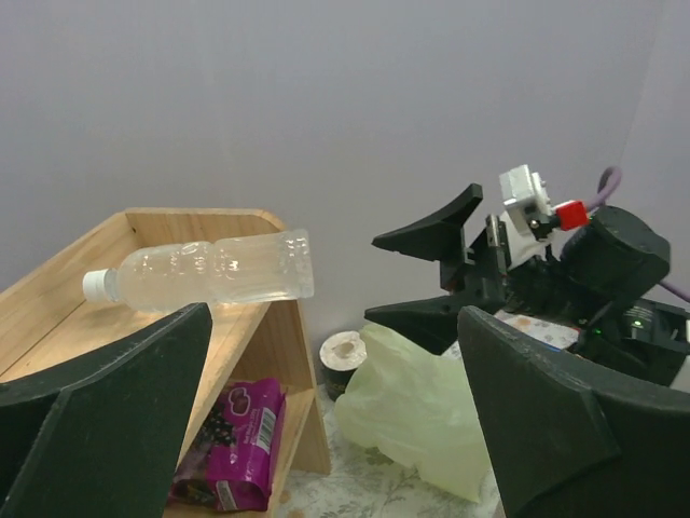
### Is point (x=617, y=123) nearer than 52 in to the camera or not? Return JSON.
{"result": true}

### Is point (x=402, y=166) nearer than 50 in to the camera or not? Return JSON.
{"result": true}

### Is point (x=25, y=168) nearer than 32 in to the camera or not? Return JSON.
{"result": true}

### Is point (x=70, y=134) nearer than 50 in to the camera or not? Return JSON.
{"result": true}

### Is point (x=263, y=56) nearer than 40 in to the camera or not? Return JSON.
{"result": true}

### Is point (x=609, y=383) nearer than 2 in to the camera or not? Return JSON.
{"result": false}

